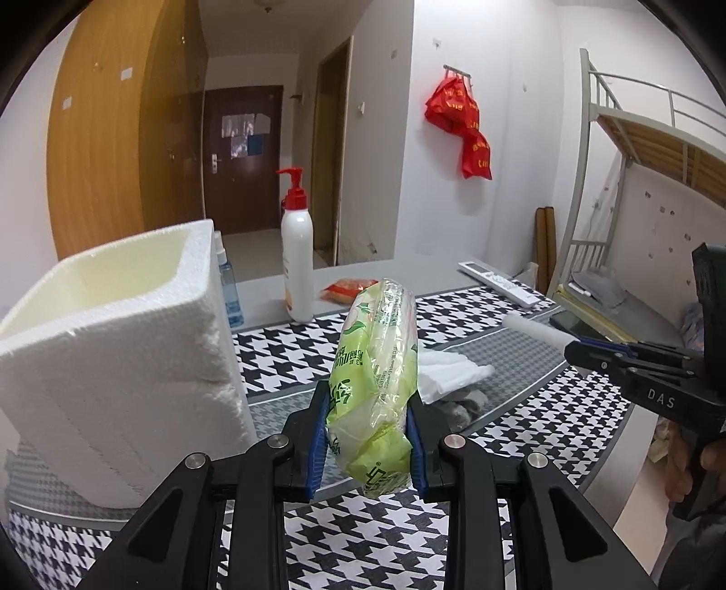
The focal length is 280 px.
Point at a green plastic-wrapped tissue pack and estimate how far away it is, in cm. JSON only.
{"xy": [374, 373], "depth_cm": 10.0}
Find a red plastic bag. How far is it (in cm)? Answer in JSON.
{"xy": [477, 152], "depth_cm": 126.7}
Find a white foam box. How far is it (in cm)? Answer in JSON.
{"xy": [142, 343], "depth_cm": 8.8}
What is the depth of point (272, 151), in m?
3.05
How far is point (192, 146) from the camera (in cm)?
205.5
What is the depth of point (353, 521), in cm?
15.9
